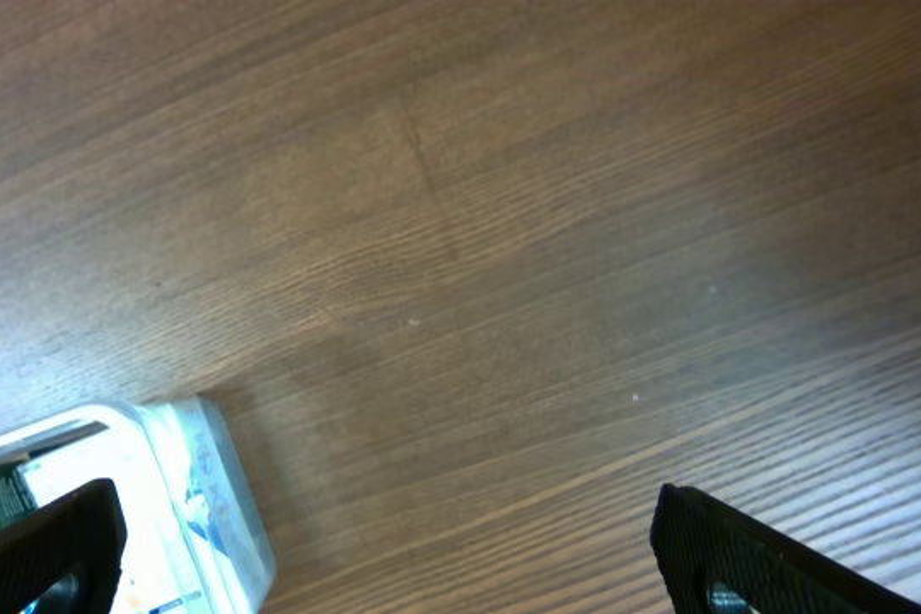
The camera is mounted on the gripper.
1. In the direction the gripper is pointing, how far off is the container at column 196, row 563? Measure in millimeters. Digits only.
106
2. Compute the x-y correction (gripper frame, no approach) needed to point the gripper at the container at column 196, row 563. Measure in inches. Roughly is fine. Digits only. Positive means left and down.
(4, 5)
